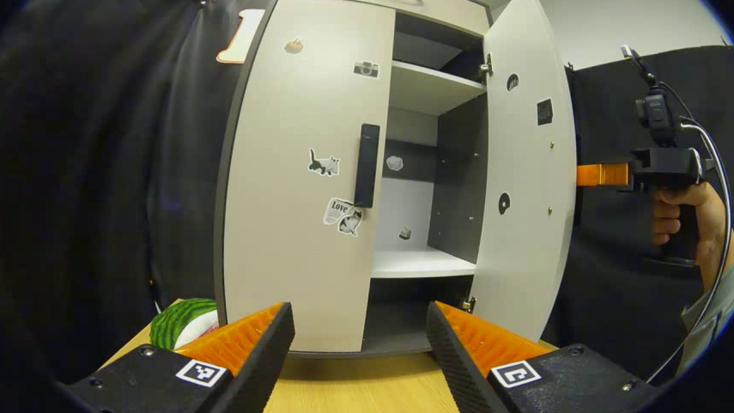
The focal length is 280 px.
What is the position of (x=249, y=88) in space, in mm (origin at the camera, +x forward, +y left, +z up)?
(377, 191, 213)

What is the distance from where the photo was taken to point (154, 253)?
0.73 meters

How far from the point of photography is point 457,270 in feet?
1.71

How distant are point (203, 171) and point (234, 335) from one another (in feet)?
2.69

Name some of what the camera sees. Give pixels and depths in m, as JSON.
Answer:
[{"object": "shoe cabinet", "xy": [363, 155], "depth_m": 0.404}]

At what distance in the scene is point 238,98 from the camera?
37.3 centimetres

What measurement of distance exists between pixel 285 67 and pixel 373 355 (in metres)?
0.64

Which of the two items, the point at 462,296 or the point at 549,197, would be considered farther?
the point at 462,296

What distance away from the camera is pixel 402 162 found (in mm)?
772

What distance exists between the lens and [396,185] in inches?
30.70

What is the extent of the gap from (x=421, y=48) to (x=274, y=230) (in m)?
0.63

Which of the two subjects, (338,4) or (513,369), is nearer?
(513,369)

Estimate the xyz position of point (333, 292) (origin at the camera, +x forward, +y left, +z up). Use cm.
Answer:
(45.0, 5.7, -16.9)

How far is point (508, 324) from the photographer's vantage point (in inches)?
15.14

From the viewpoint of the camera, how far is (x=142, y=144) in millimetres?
609

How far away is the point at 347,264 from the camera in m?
0.45

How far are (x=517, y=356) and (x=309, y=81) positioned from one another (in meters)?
0.47

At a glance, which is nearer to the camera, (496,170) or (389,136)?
(496,170)
